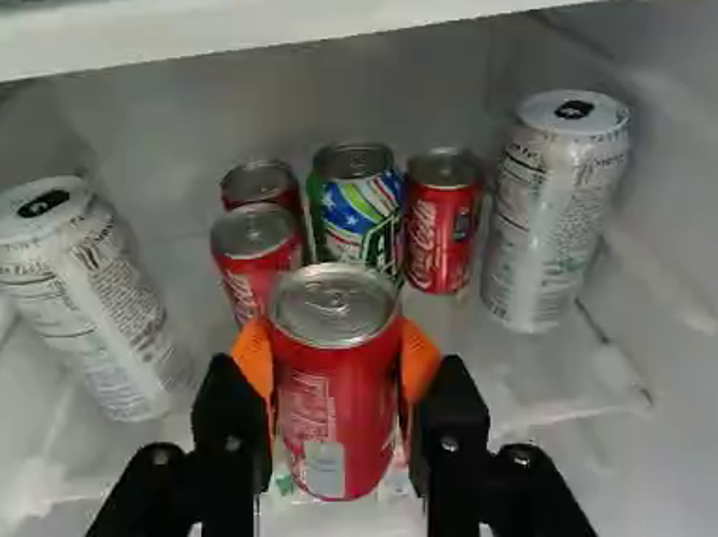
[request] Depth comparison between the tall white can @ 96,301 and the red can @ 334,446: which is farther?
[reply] It would be the tall white can.
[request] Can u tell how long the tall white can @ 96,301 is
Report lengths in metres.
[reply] Probably 0.155 m.
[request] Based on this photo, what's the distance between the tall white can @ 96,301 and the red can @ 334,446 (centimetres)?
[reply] 14.4 cm or so.
